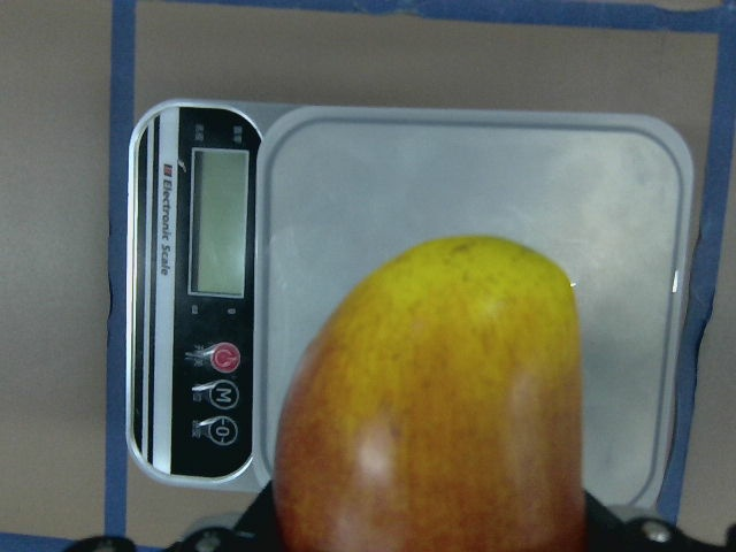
Operator: Estimate how far pixel <554, 529> lies from pixel <439, 185> in the physical scene. Report lengths in metres. Digits only.
Robot: 0.113
Operator: Work out how far pixel <139, 510> is from the camera's viewpoint. Report lengths in metres. Digits only.
Robot: 0.236
Operator: What's the camera's distance to pixel <650, 62>, in metres? Digits only.
Robot: 0.208
Operator: From where the camera stands, is pixel <554, 529> or pixel <329, 206> closer?
Robot: pixel <554, 529>
